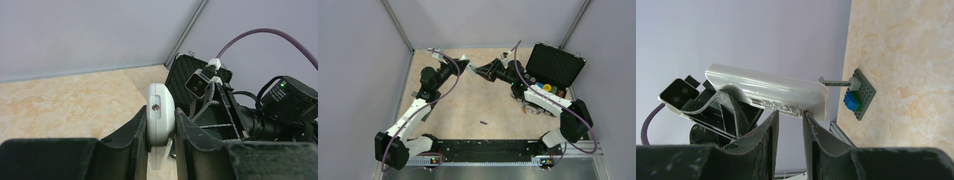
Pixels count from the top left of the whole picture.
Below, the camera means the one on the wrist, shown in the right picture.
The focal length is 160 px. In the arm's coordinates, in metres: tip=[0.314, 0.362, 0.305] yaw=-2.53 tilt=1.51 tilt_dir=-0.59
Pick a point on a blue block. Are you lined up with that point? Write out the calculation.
Blue block: at (851, 101)
Where the gripper would land if lowered vertically: (791, 113)
Gap right in the picture ≈ -0.323 m (measured parallel to the ground, though from here the point appears right of the landing spot)
Gap up in the picture ≈ 0.111 m
Picture right, in the arm's axes = (cos(yaw), sin(yaw)) = (cos(-2.53), sin(-2.53)) = (-0.819, -0.574)
Picture up, in the arm's axes = (-sin(yaw), cos(yaw)) = (0.574, -0.819)
Move = gap right × picture right + gap up × picture up = -0.323 × (-0.819, -0.574) + 0.111 × (0.574, -0.819) = (0.328, 0.094) m
Goal = tip + move = (0.314, 0.362) + (0.328, 0.094) = (0.642, 0.456) m
Distance to move = √(0.328² + 0.094²) = 0.341 m
Lined up (within 0.02 m)? 0.341 ≥ 0.02, so no
